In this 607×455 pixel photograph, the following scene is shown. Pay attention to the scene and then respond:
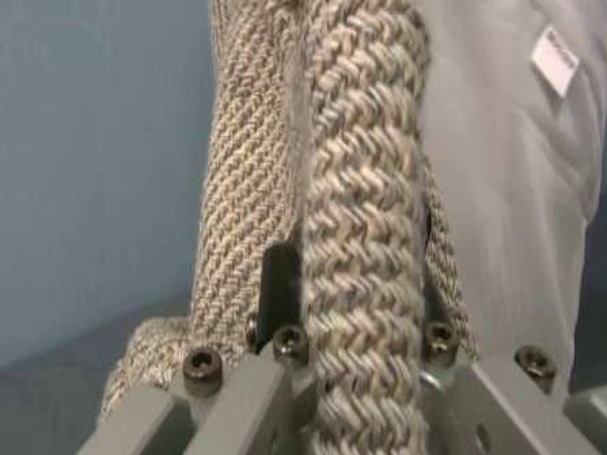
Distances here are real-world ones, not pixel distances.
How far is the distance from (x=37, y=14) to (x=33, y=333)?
0.303 meters

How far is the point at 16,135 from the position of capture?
48.9 centimetres

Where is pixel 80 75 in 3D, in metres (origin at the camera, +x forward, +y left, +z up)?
(0.501, 0.257, 0.131)

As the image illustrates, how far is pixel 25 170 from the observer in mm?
503

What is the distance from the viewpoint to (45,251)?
542 millimetres

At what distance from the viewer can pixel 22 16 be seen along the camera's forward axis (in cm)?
46.0

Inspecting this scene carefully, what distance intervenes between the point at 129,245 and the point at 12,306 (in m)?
0.152

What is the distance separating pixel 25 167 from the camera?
503 millimetres

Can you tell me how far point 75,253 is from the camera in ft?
1.837

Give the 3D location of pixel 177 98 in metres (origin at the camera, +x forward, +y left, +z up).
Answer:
(0.559, 0.161, 0.123)

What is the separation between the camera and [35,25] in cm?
46.8

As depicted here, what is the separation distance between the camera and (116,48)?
50.9 centimetres

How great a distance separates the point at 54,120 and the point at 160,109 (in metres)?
0.121

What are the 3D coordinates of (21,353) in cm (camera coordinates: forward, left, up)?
(56.5, 37.4, -12.5)

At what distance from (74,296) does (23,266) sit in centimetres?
6.7

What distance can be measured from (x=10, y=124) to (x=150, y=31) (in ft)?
0.572

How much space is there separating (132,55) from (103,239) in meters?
0.184

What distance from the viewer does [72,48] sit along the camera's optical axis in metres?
0.490
